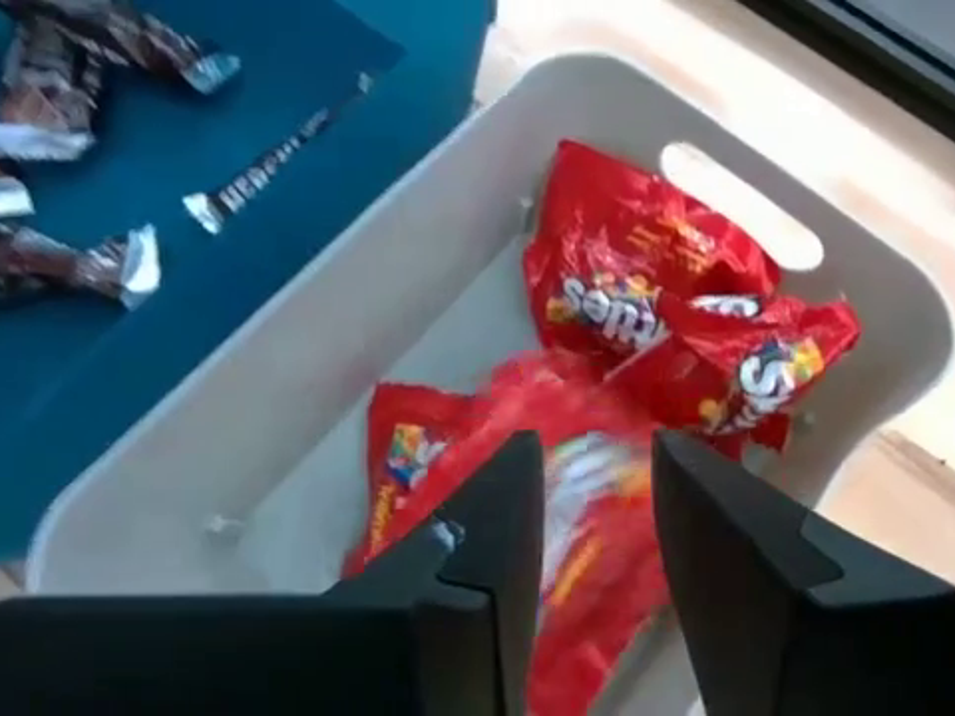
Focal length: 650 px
the red candy at pixel (575, 506) in-plane gripper correction - left 0.1 in / down 2.0 in
the red candies at pixel (685, 329) in-plane gripper correction - right 1.0 in / up 0.1 in
the grey tray at pixel (874, 299) in-plane gripper correction - right 3.1 in / up 0.3 in
end effector to the red candy at pixel (575, 506) axial - 2.5 in
tool tip to the red candies at pixel (685, 329) along axis - 2.6 in
